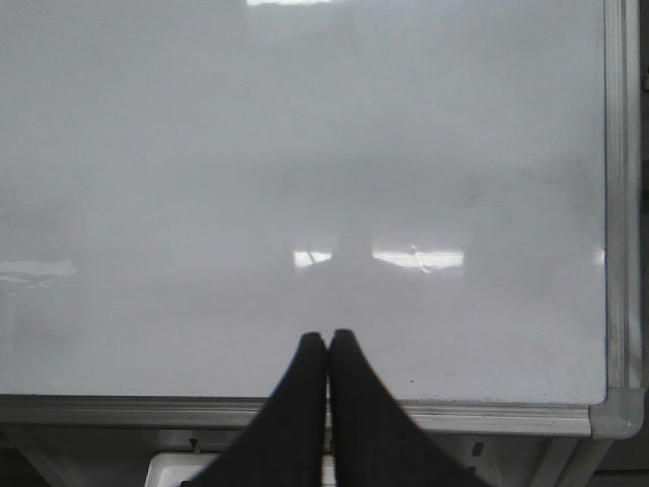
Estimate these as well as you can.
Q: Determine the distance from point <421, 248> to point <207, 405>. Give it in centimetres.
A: 16.6 centimeters
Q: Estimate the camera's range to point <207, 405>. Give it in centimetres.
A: 31.4 centimeters
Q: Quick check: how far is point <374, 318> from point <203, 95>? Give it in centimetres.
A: 17.4 centimeters
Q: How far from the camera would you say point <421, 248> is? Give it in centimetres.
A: 30.4 centimeters
